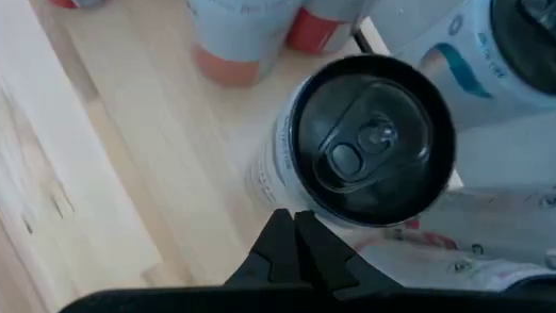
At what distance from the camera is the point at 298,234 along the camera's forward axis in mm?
86

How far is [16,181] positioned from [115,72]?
0.127 m

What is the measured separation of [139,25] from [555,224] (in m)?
0.273

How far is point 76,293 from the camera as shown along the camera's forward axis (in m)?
0.266

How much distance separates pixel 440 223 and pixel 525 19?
0.117 meters

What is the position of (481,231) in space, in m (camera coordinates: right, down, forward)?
(0.098, 0.036, 0.168)

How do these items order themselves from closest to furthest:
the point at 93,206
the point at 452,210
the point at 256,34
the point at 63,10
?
the point at 256,34, the point at 452,210, the point at 63,10, the point at 93,206

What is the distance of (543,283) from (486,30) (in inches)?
3.33

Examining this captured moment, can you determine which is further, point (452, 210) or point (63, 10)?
point (63, 10)

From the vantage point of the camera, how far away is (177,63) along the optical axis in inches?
10.13

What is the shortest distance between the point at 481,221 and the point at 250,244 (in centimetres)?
14.5

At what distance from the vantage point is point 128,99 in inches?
9.79

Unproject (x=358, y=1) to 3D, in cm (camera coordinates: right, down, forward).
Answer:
(4.5, -8.7, 19.8)

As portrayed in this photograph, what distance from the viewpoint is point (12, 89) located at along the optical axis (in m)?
0.280

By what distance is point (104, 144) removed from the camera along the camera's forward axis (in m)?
0.286

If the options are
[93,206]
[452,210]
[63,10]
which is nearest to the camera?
[452,210]

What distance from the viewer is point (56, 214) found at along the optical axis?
0.892 feet

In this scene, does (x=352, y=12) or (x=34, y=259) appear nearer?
(x=352, y=12)

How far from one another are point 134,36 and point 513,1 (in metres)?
0.233

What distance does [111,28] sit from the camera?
25.3 centimetres

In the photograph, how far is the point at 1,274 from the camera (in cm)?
26.0

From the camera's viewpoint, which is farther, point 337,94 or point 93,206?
point 93,206

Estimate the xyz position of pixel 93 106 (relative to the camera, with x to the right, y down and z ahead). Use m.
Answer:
(-0.158, -0.042, 0.288)
